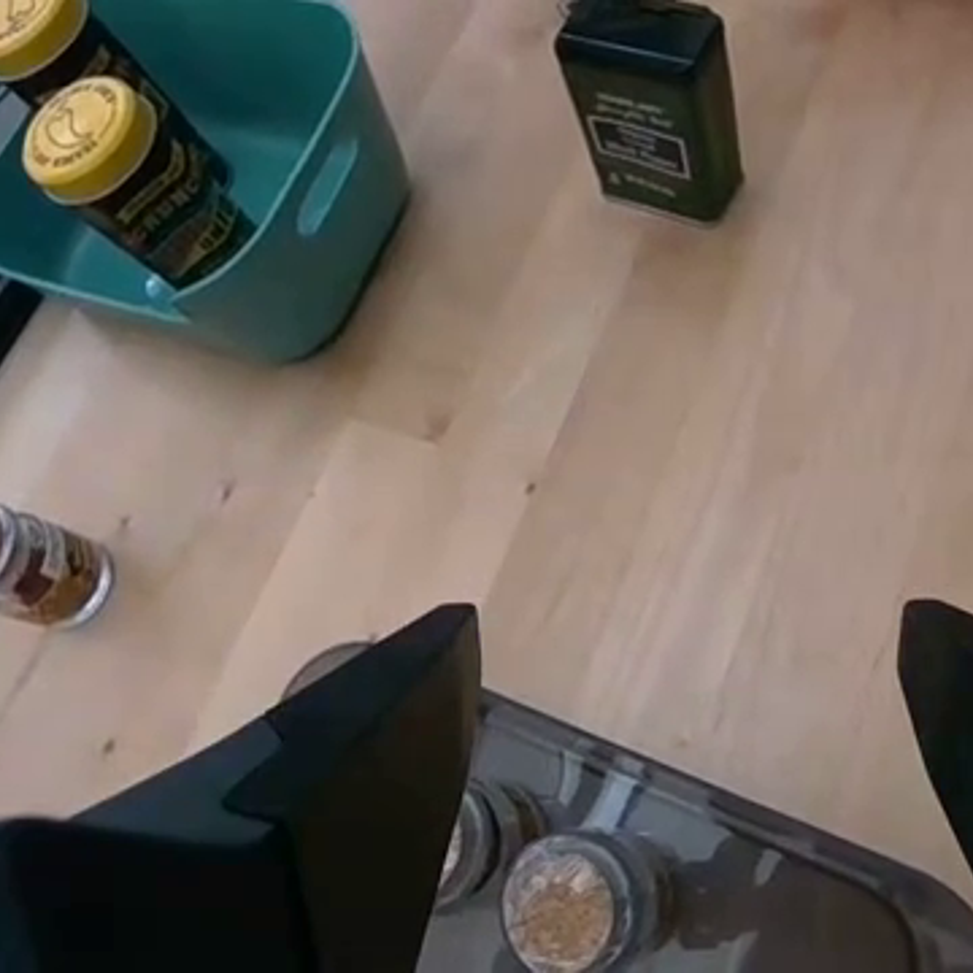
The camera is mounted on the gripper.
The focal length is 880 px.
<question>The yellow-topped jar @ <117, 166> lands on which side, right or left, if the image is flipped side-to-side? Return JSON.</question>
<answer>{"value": "right"}</answer>
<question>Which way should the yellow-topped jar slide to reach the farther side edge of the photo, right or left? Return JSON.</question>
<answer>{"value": "right"}</answer>
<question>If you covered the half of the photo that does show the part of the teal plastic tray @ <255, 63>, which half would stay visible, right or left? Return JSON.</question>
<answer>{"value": "right"}</answer>
